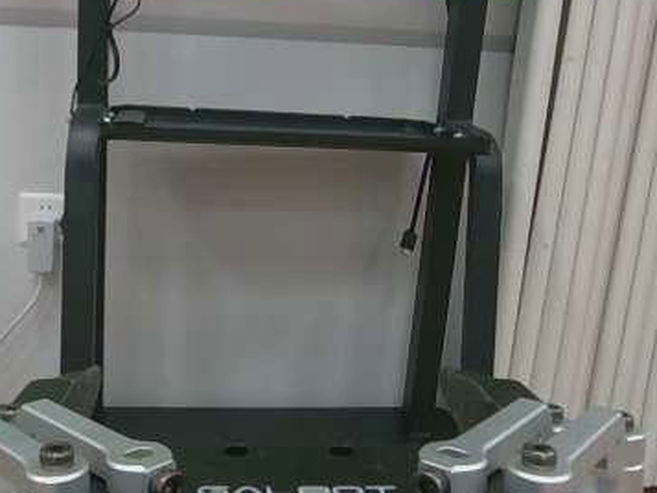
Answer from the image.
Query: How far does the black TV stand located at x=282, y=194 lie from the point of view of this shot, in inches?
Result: The black TV stand located at x=282, y=194 sits about 45.8 in away.
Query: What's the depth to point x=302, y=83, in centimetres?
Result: Somewhere near 112.1 cm.
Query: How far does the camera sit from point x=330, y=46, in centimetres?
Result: Looks like 111.2 cm.
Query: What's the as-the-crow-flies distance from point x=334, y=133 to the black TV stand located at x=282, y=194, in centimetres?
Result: The distance is about 32.6 cm.
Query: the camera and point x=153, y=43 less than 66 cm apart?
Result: No.
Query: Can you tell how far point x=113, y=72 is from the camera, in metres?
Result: I'd estimate 0.950 m.
